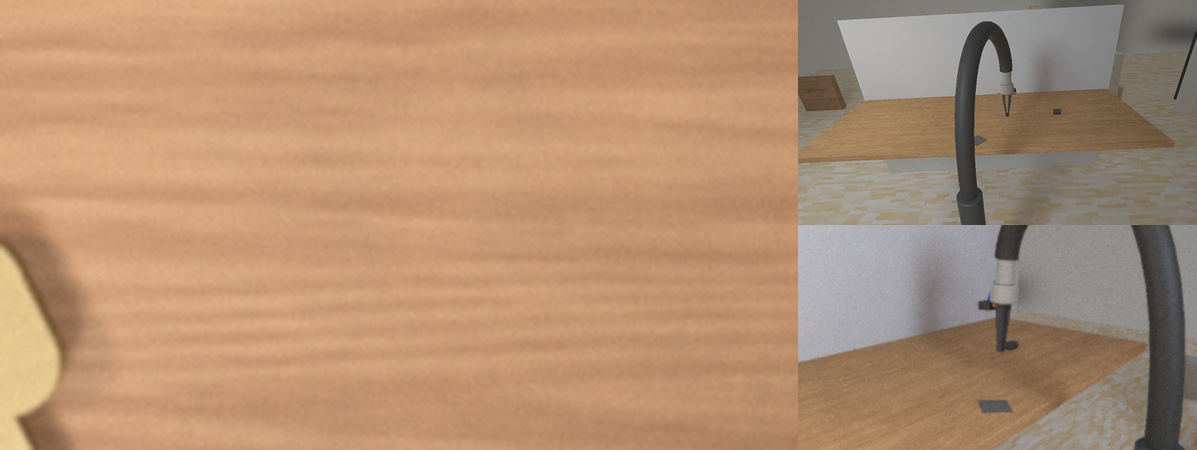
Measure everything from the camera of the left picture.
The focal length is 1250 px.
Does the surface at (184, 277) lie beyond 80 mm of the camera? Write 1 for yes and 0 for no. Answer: 1
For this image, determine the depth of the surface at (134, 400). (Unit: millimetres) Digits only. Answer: 186
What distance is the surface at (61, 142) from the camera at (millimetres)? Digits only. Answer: 180
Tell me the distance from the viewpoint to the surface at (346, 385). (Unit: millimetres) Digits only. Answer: 186
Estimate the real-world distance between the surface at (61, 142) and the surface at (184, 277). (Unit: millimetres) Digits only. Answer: 27
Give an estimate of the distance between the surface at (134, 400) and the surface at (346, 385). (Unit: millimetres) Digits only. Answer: 32
